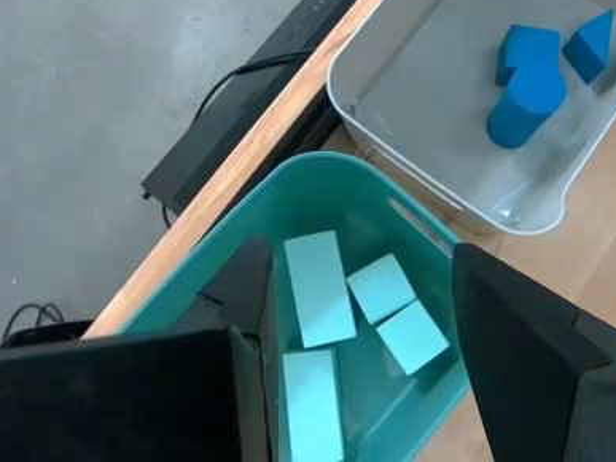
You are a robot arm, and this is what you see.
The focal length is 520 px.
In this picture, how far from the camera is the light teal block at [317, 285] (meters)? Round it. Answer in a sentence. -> Along the camera's viewing axis, the light teal block at [317, 285] is 0.28 meters out.
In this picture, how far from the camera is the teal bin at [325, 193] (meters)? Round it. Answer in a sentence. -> Along the camera's viewing axis, the teal bin at [325, 193] is 0.29 meters out.
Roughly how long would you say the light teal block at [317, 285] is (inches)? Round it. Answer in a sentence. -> At full length, the light teal block at [317, 285] measures close to 2 inches.
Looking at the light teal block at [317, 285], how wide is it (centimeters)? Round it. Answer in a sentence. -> To grasp the light teal block at [317, 285], the gripper must open about 3 centimeters.
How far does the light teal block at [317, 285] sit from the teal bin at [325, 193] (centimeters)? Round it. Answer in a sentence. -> From the teal bin at [325, 193] to the light teal block at [317, 285] it is 5 centimeters.
